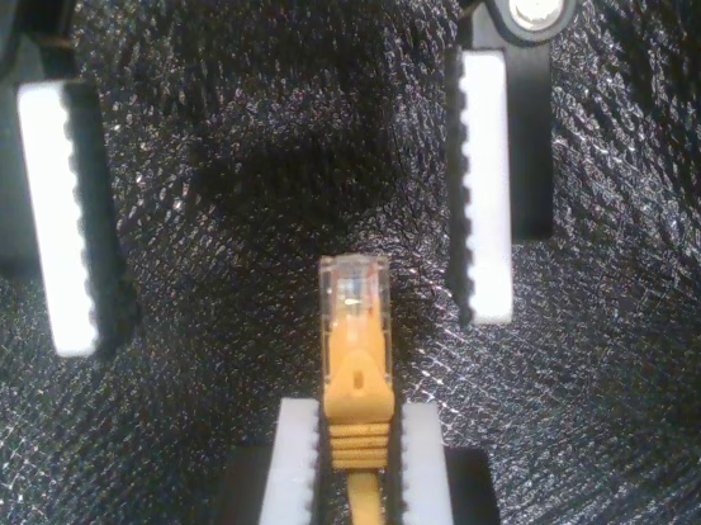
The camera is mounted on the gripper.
What depth does the camera see point (411, 296) at?
A: 11.3 cm
B: 22.3 cm
C: 5.7 cm
D: 43.9 cm
Answer: D
From the viewpoint of this shot, is point (200, 318) under 20 cm away?
A: No
B: Yes
Answer: A
What's the range from the camera to point (309, 169)?
A: 22.2 cm
B: 44.6 cm
C: 11.1 cm
Answer: B
